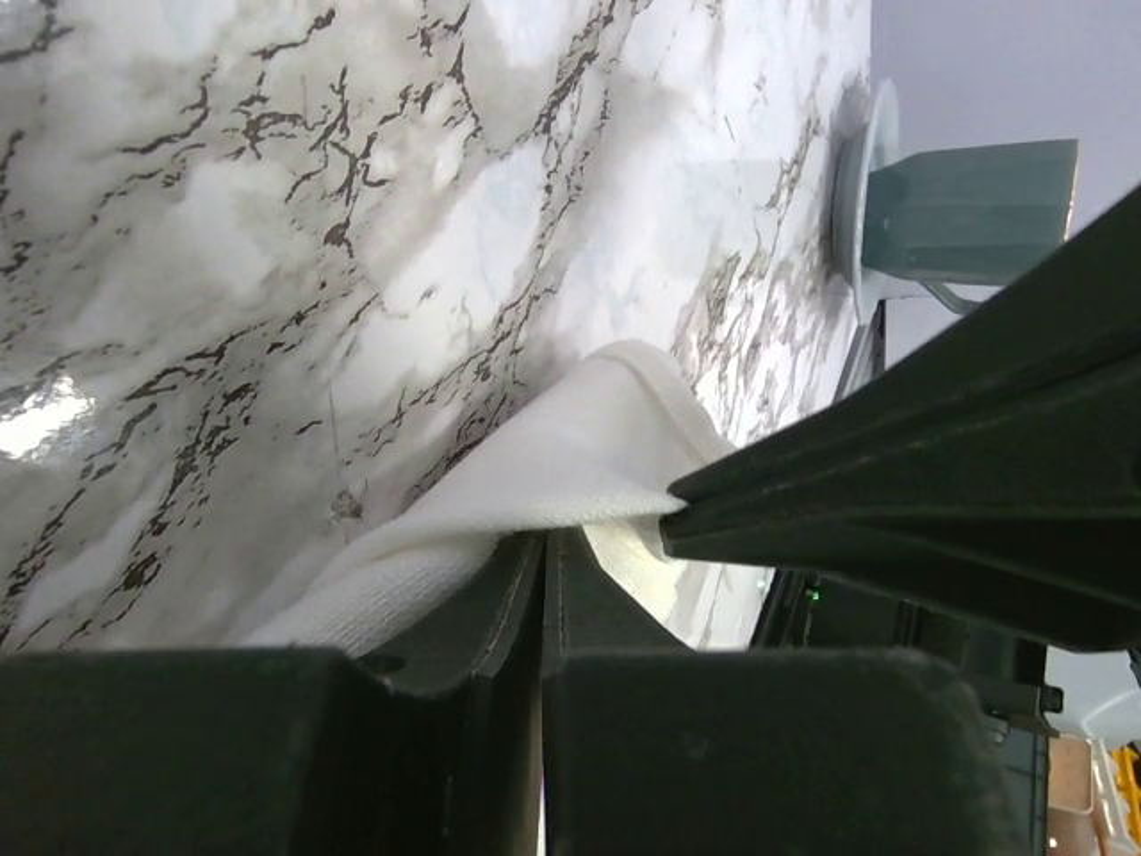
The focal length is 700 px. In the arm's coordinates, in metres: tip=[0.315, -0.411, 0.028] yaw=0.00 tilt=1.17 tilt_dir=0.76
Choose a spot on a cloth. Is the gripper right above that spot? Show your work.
Cloth: at (592, 453)
Spot straight below the gripper: (545, 524)
Error right in the image ≈ -0.006 m, after correcting for the viewing angle (in raw pixels, the point is right of the landing spot)
Error up in the image ≈ 0.018 m
Image right, in the arm's axes = (cos(yaw), sin(yaw)) = (cos(0.00), sin(0.00)) = (1.000, 0.000)
Image up, in the arm's axes = (-sin(yaw), cos(yaw)) = (0.000, 1.000)
Move = error right * image right + error up * image up = -0.006 * (1.000, 0.000) + 0.018 * (0.000, 1.000) = (-0.006, 0.018) m
Goal = tip + move = (0.315, -0.411) + (-0.006, 0.018) = (0.309, -0.393) m
Length of the move = sqrt((-0.006)^2 + 0.018^2) = 0.019 m
Lined up (within 0.02 m)? 0.019 < 0.02, so yes
